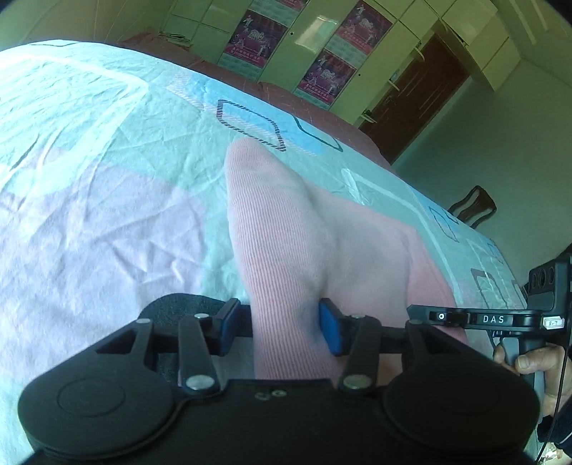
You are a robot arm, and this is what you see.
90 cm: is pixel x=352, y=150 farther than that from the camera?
No.
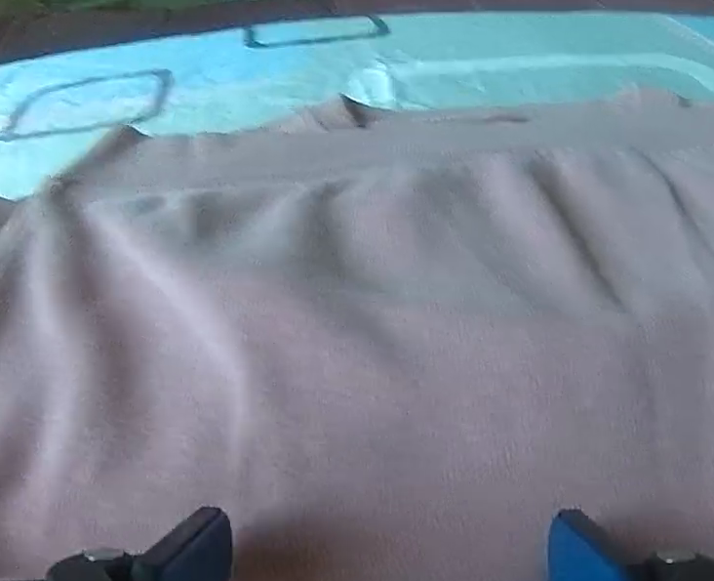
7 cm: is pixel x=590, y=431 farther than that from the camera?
Yes.
